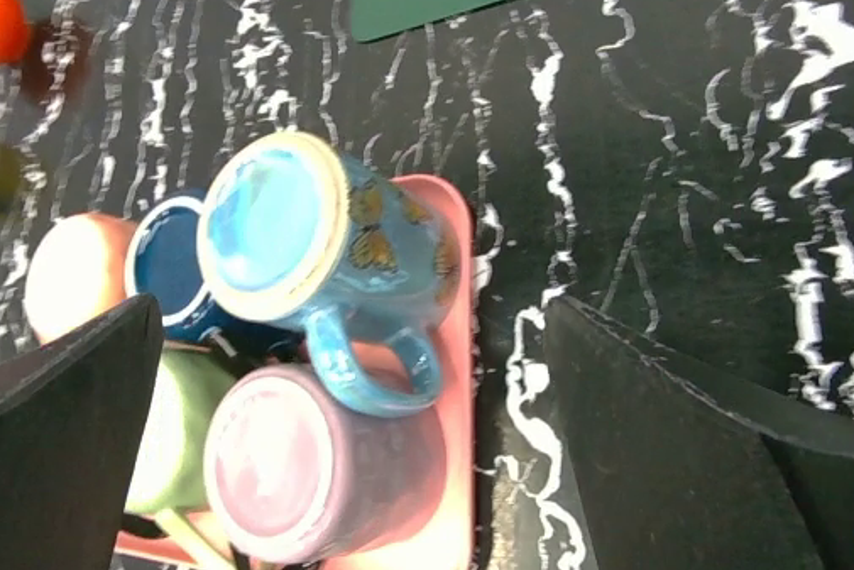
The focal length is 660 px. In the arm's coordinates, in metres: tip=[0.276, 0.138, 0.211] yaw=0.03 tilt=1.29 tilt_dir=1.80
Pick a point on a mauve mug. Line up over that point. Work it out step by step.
Mauve mug: at (301, 464)
Going straight down, the gripper lands at: (596, 390)
Offset right in the picture ≈ -0.099 m
Offset up in the picture ≈ -0.031 m
Picture right, in the arm's axes = (cos(yaw), sin(yaw)) = (cos(0.03), sin(0.03)) = (1.000, 0.030)
Picture up, in the arm's axes = (-sin(yaw), cos(yaw)) = (-0.030, 1.000)
Move = offset right × picture right + offset up × picture up = -0.099 × (1.000, 0.030) + (-0.031) × (-0.030, 1.000) = (-0.098, -0.034) m
Target = tip + move = (0.276, 0.138) + (-0.098, -0.034) = (0.178, 0.104) m
Distance to move = √((-0.098)² + (-0.034)²) = 0.104 m
Lined up to begin with (within 0.02 m)? 0.104 ≥ 0.02, so no
